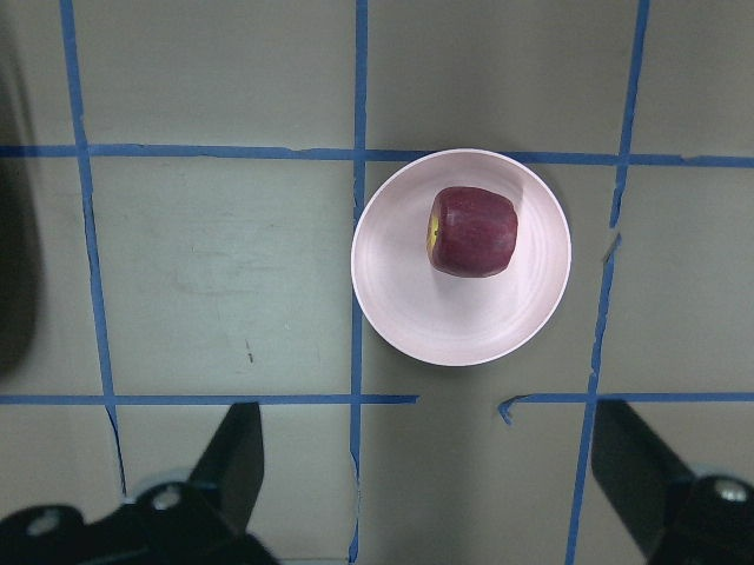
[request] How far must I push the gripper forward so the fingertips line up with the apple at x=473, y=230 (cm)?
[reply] 28 cm
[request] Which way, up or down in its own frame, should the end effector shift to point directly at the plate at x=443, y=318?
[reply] down
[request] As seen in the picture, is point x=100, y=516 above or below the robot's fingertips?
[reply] below
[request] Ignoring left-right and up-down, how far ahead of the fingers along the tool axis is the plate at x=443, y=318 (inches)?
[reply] 14 in
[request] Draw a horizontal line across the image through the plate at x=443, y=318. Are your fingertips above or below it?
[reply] below
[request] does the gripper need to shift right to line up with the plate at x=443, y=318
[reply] yes
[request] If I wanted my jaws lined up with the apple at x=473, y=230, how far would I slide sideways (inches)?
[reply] right 2 in
